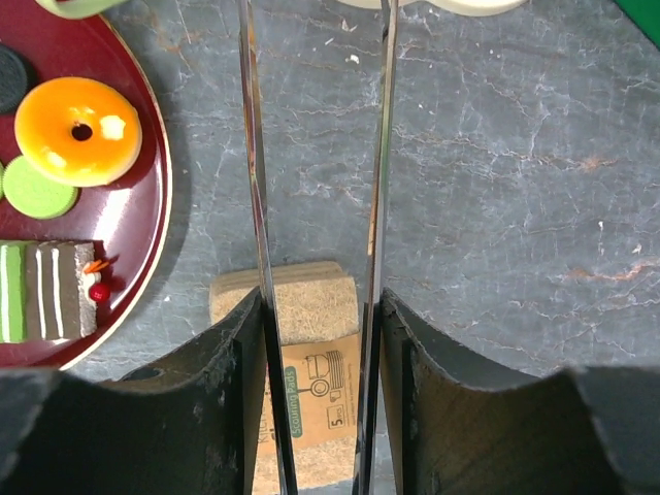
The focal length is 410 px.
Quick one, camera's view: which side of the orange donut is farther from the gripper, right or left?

left

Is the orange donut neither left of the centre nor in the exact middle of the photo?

no

